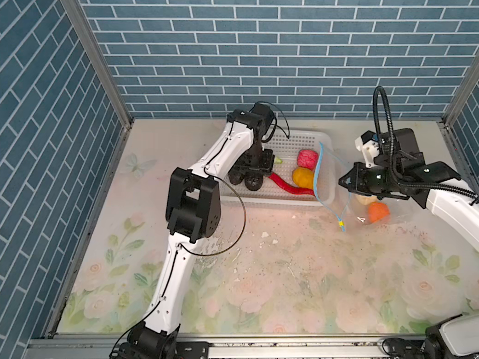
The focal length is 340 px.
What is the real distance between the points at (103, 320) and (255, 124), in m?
0.59
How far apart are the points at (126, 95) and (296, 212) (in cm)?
72.4
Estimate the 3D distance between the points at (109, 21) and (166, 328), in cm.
82.6
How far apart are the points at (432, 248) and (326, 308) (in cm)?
34.2
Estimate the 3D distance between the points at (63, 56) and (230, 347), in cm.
85.7
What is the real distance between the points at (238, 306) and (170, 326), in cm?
21.1
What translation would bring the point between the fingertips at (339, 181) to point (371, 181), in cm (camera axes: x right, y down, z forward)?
4.7, -1.1, -11.4
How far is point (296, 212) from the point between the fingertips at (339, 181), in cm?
21.2
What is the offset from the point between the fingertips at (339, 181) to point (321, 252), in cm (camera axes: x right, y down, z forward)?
-3.4, 20.1, 7.9
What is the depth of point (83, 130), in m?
0.99
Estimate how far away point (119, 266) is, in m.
0.89
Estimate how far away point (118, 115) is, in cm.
121.9
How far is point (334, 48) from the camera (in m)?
1.04
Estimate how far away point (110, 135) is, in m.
1.17
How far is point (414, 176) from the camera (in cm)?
59.7
